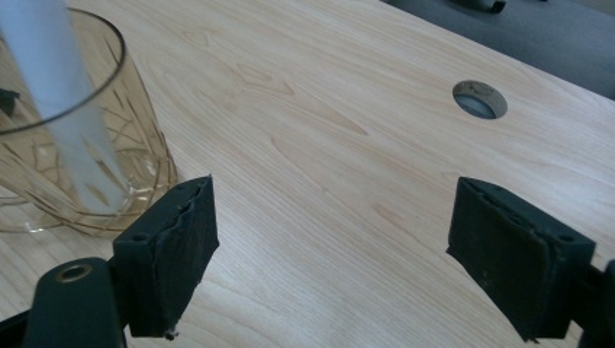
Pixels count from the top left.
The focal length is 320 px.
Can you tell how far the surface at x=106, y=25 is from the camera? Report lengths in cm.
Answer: 13.9
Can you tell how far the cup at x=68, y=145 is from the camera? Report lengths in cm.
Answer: 11.7
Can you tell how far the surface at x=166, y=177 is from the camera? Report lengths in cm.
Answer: 19.0
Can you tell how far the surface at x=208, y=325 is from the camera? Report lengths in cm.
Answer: 16.7
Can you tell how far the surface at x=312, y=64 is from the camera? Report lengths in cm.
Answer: 29.1
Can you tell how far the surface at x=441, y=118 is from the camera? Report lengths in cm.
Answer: 26.7
